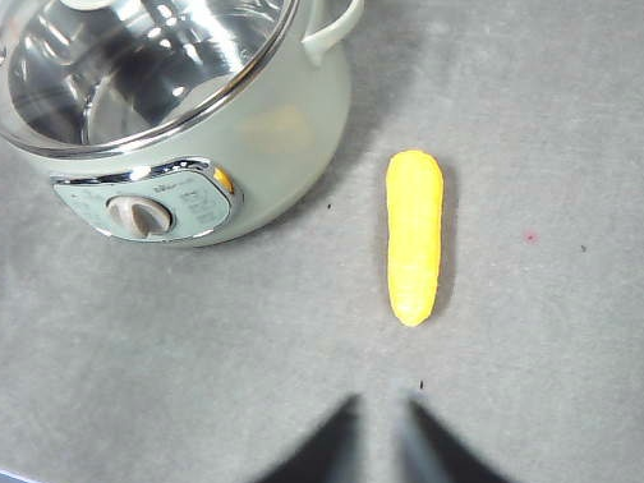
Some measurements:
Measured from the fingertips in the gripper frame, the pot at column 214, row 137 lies one hundred five millimetres to the left, thirty-four millimetres up and two hundred fifty-seven millimetres forward.
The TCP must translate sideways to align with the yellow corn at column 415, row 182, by twenty millimetres to the right.
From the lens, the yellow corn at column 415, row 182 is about four hundred eight millimetres away.
